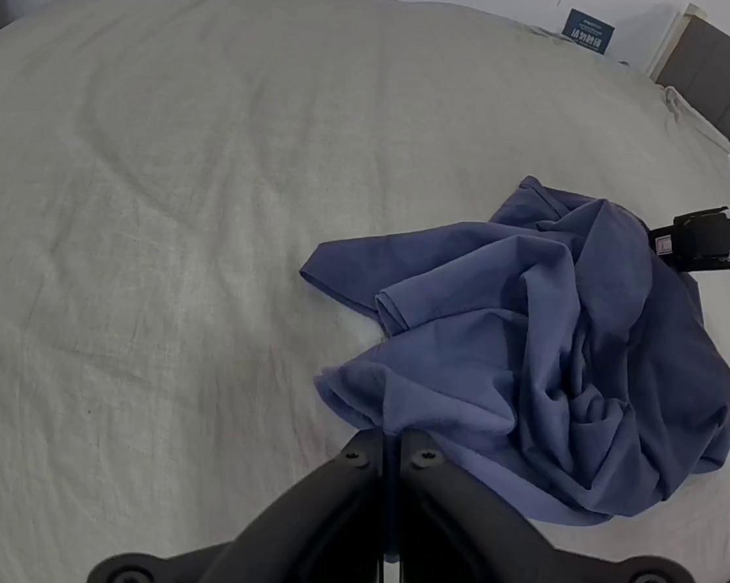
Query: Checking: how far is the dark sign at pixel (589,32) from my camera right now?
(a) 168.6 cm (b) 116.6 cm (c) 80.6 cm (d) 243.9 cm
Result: c
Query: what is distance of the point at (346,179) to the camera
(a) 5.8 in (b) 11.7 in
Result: b
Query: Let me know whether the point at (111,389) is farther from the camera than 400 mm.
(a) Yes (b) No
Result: b
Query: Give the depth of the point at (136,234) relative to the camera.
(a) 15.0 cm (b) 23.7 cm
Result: b
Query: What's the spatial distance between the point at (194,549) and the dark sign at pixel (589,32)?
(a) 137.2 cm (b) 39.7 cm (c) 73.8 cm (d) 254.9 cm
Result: a
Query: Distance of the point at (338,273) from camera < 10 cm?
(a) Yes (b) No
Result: b
